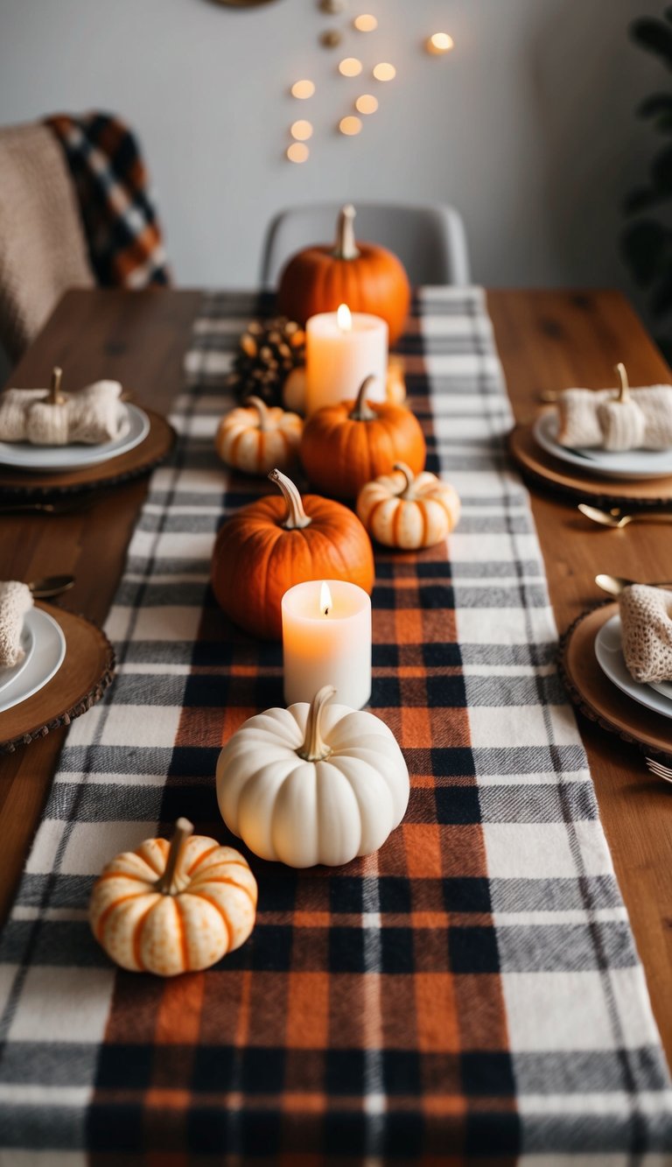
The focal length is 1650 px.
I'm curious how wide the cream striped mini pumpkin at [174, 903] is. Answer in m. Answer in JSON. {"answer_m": 0.09}
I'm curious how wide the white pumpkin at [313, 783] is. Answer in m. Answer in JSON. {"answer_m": 0.13}
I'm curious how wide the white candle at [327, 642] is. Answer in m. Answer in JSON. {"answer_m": 0.07}
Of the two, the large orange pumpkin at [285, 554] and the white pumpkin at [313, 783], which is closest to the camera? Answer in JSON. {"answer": "white pumpkin"}
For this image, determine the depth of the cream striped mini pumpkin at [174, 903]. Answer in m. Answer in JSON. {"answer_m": 1.04}
